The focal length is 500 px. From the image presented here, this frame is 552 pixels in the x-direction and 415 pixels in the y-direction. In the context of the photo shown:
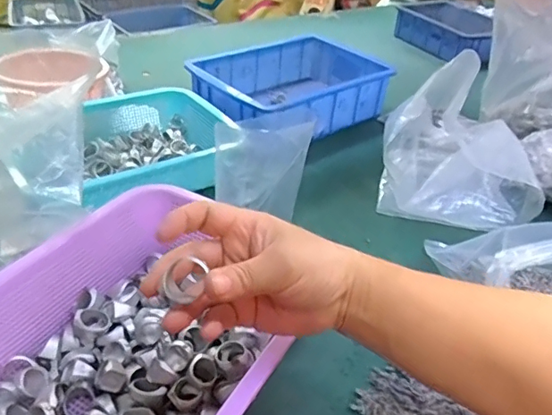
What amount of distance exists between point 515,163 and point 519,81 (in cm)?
18.4

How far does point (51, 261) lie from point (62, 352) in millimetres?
76

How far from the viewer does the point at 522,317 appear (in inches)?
11.48

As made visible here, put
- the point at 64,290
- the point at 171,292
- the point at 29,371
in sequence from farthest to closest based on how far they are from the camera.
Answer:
the point at 64,290 > the point at 29,371 > the point at 171,292

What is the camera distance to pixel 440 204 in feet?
2.02

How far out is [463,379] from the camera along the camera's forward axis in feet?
0.98

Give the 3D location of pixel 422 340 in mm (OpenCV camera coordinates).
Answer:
(88, 80, 303)

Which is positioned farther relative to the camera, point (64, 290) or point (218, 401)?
point (64, 290)

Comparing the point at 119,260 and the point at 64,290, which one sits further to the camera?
the point at 119,260

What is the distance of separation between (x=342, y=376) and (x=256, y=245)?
0.582 ft

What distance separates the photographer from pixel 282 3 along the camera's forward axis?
275.8 cm

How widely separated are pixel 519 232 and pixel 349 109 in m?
0.39

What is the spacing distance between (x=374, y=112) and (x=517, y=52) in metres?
0.24

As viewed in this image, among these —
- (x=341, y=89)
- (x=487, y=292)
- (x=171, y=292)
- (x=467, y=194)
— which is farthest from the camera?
(x=341, y=89)

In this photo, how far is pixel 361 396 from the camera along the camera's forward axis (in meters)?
0.42

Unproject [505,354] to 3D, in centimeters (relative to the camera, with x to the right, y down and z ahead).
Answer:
(12.9, 8.3, 28.4)

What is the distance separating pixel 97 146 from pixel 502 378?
55.7 centimetres

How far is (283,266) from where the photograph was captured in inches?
11.64

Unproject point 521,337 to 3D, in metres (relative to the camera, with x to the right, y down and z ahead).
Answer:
(0.138, 0.073, 0.283)

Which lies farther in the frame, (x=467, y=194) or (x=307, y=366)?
(x=467, y=194)

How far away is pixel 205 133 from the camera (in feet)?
2.32

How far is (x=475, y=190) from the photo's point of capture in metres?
0.61

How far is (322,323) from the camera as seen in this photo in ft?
1.05
